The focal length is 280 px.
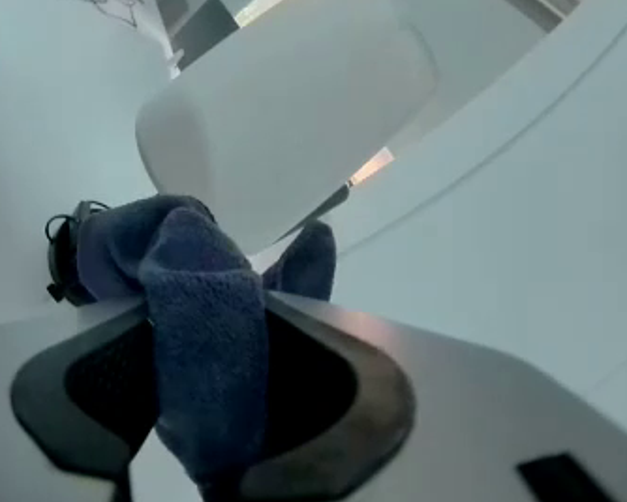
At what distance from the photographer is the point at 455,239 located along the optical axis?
0.510 meters

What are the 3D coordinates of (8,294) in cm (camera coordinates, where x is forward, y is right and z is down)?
(18.4, -28.0, 6.9)

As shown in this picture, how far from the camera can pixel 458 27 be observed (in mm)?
608

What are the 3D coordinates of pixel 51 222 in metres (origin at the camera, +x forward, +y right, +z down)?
(0.246, -0.301, -0.011)

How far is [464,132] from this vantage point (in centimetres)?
48.7

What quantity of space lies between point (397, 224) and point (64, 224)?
52.0 centimetres

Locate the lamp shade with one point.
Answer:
(286,125)

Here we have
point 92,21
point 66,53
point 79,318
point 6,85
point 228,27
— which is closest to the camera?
point 79,318

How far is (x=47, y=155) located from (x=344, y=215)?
518 millimetres

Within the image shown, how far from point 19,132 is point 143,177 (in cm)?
22.0

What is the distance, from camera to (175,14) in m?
0.894

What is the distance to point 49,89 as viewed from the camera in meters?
0.275

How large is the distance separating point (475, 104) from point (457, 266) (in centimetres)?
28.6

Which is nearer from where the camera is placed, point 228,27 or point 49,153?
point 49,153

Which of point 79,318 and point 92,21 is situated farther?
point 92,21

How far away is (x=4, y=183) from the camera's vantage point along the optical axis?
19.6 centimetres

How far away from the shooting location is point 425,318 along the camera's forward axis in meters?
0.532

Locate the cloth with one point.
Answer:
(192, 256)

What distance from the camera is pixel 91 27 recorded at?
0.397 meters
